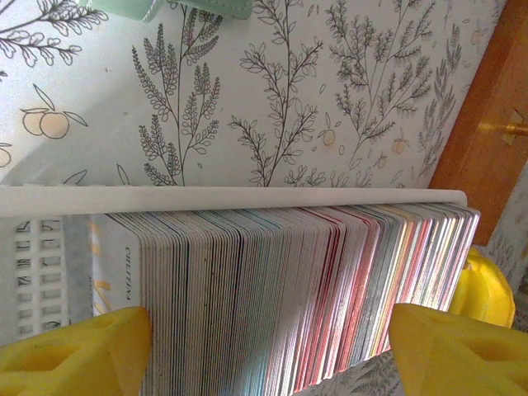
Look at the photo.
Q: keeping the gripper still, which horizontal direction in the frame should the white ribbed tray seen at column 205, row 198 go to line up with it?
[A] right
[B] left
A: A
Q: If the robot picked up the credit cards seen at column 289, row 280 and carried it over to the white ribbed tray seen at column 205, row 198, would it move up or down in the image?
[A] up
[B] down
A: A
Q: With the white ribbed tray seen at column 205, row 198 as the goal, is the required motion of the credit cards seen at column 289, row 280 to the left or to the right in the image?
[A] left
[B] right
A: A
